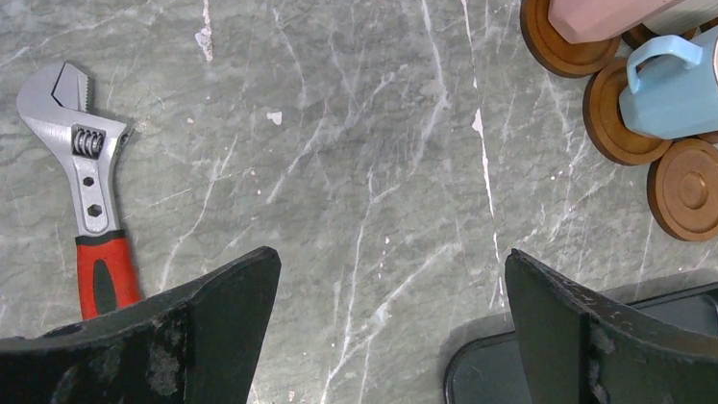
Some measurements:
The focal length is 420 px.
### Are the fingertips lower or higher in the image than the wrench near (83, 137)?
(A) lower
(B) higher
A

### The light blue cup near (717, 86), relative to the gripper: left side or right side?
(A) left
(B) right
B

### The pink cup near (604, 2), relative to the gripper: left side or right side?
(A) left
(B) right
B

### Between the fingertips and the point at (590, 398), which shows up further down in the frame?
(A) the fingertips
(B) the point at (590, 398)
B

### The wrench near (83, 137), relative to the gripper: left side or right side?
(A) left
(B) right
A

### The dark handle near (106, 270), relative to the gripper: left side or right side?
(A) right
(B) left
B

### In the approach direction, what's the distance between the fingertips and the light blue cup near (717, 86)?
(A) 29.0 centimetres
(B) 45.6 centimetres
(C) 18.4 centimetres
C

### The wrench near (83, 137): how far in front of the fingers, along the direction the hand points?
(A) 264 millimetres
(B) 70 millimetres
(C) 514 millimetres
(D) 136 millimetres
D

